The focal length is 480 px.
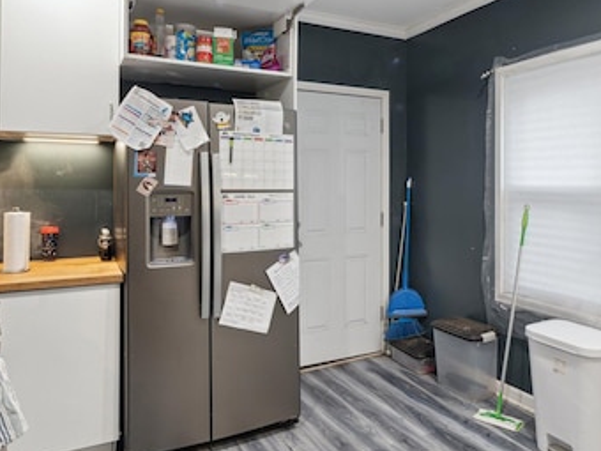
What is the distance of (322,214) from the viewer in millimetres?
3448

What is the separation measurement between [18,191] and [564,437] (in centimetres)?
299

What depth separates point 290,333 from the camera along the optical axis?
2595mm

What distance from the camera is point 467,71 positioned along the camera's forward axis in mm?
3065

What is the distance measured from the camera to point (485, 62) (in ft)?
9.59

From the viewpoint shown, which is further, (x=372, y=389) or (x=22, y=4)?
(x=372, y=389)

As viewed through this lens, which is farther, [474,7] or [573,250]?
[474,7]

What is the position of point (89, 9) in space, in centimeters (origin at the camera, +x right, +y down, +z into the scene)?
(-104, -108, 234)

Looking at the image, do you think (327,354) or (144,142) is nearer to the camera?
(144,142)

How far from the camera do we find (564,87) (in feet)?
7.99

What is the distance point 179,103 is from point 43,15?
778 millimetres

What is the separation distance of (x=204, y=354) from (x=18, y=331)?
0.80 meters

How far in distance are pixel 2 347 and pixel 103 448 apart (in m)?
0.68

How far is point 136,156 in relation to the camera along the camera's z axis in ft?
7.29

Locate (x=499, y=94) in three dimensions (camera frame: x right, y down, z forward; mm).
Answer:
(1220, -805, 2806)

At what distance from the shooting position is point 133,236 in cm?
225

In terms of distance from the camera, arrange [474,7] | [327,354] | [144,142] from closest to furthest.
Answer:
[144,142] → [474,7] → [327,354]

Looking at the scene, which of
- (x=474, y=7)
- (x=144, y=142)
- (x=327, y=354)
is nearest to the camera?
(x=144, y=142)

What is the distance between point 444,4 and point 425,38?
358mm

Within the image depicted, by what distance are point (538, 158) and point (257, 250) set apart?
5.42ft

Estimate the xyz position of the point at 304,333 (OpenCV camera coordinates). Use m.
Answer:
(0.04, 0.75, 3.47)

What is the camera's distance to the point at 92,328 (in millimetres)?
2267

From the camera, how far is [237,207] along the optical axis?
2.42m
